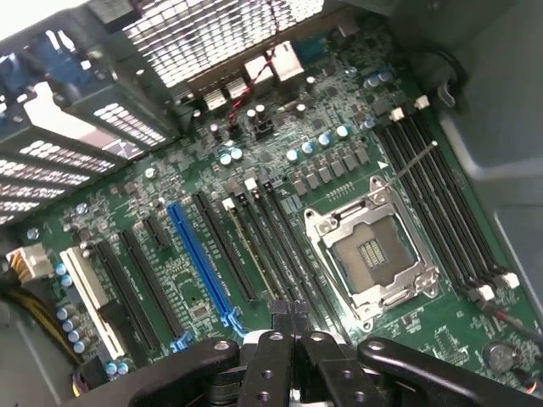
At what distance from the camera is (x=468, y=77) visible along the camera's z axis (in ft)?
0.70

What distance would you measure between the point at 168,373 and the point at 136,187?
0.19m

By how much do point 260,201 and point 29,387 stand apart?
19.2 cm

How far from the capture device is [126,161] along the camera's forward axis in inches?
9.69

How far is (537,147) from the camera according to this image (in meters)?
0.19

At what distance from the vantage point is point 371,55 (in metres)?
0.26

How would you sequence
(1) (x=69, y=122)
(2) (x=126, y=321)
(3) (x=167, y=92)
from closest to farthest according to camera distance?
(1) (x=69, y=122), (3) (x=167, y=92), (2) (x=126, y=321)

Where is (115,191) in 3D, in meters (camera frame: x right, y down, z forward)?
(-0.117, -0.012, 0.252)

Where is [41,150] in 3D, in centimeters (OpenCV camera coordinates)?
(-11.7, -2.9, 16.8)

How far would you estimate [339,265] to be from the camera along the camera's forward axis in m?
0.25

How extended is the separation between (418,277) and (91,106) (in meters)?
0.24

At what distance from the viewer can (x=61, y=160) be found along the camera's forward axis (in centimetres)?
19.2

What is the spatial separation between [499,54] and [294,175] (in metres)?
0.14

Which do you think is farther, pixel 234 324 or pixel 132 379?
pixel 234 324

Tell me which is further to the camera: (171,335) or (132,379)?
(171,335)

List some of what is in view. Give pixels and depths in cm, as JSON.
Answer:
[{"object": "CPU socket", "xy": [373, 259], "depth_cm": 25.3}]

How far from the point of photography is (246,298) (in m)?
0.24

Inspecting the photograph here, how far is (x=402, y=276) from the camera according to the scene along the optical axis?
0.25 m
